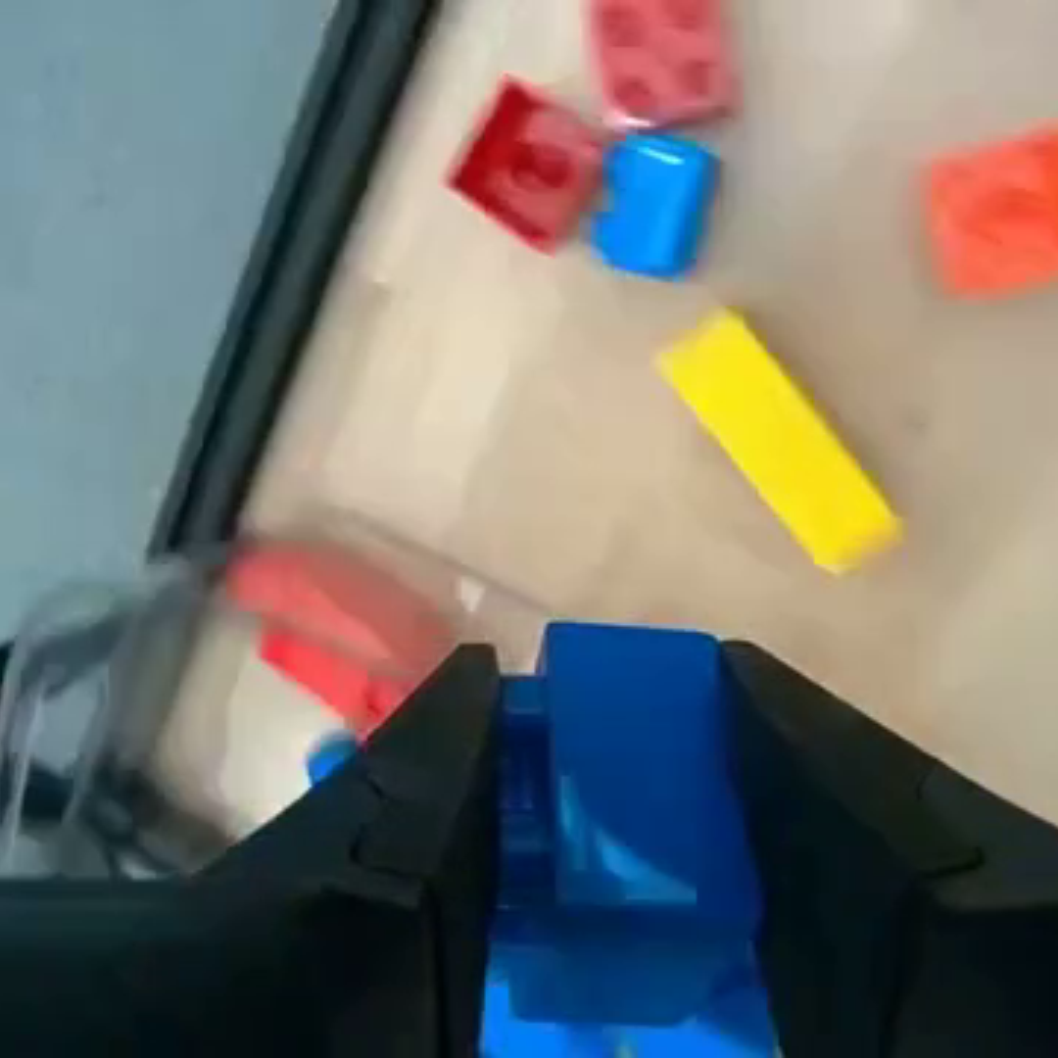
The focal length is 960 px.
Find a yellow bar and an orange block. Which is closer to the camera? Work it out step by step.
Yellow bar: at (783, 442), depth ≈ 25.1 cm
Orange block: at (1015, 210), depth ≈ 21.8 cm
Comparison: 21.8 < 25.1
Closer: orange block
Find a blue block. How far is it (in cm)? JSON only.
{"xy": [627, 792], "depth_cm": 8.7}
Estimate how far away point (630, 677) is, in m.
0.096
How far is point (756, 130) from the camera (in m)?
0.246
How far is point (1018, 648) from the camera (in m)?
0.268
